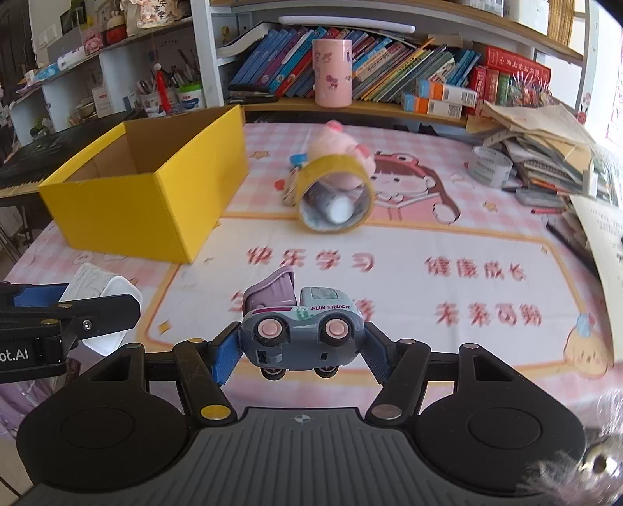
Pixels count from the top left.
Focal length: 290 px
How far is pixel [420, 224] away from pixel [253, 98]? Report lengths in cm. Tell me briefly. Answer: The distance separating pixel [420, 224] and pixel [253, 98] is roughly 53 cm.
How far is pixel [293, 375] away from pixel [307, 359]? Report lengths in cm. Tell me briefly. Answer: The distance separating pixel [293, 375] and pixel [307, 359] is roughly 11 cm.
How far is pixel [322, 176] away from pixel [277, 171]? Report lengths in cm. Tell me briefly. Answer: The distance separating pixel [322, 176] and pixel [277, 171] is roughly 19 cm.
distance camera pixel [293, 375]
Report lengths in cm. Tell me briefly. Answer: The camera sees pixel [293, 375] at a depth of 22 cm.
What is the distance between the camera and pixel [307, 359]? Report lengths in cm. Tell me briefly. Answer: Measured from the camera, pixel [307, 359] is 12 cm away.
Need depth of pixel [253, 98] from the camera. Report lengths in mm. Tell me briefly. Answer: Measured from the camera, pixel [253, 98] is 639 mm away.
